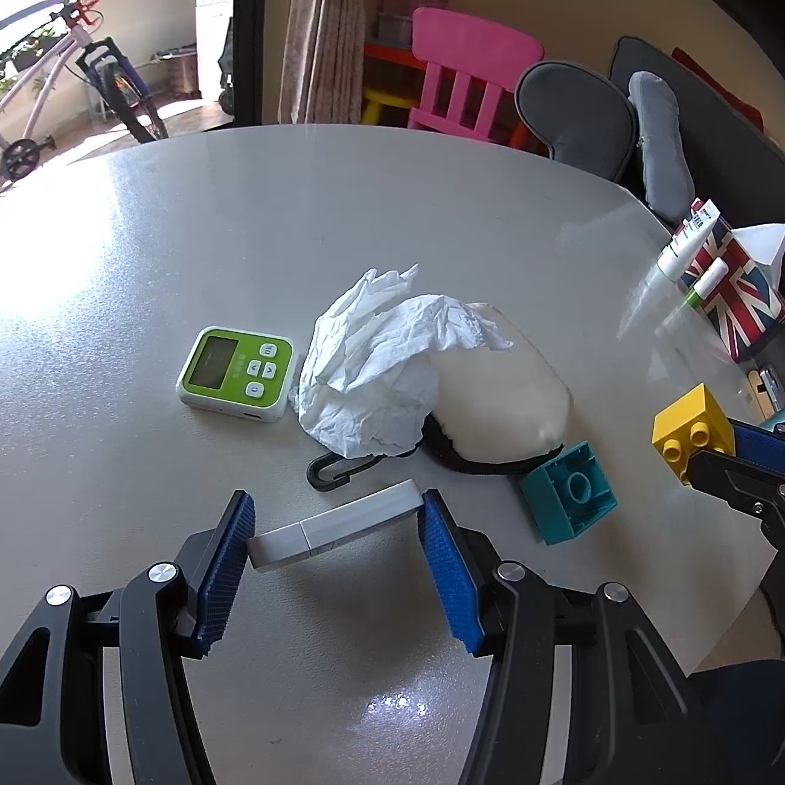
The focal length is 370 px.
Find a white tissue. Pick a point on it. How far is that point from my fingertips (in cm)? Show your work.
Where the fingertips would meet: at (337, 506), depth ≈ 13.1 cm
White tissue: at (384, 355), depth ≈ 10.2 cm
Forward = object depth − fingertip depth = 10.2 − 13.1 = -2.9 cm
Right of the fingertips ≈ 1.3 cm
Down from the fingertips ≈ -5.0 cm
Total distance = √(forward² + right² + down²) = √((-2.9)² + 1.3² + (-5.0)²) = 5.9 cm
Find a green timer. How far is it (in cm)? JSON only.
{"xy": [236, 372], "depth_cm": 14.9}
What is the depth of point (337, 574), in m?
0.123
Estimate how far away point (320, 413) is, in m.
0.129
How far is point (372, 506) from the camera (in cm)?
11.1
